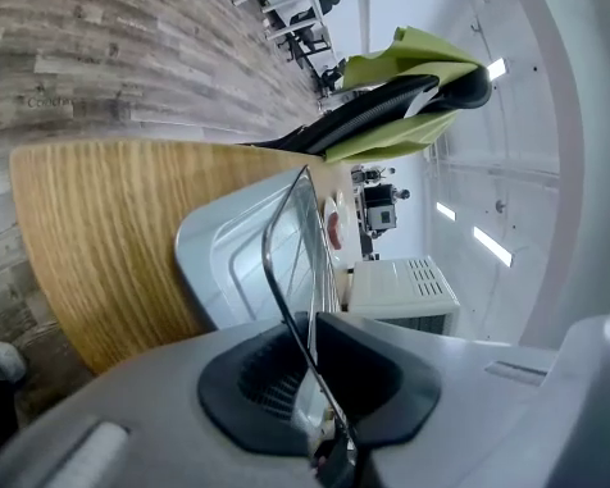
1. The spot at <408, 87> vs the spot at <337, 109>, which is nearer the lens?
The spot at <408, 87>
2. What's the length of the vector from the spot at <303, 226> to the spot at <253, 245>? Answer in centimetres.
9.3 centimetres
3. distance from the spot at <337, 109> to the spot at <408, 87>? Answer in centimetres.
12.1 centimetres
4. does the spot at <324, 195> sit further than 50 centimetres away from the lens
No
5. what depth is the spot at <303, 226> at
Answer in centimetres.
22.3 centimetres
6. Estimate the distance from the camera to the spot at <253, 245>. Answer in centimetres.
14.0 centimetres
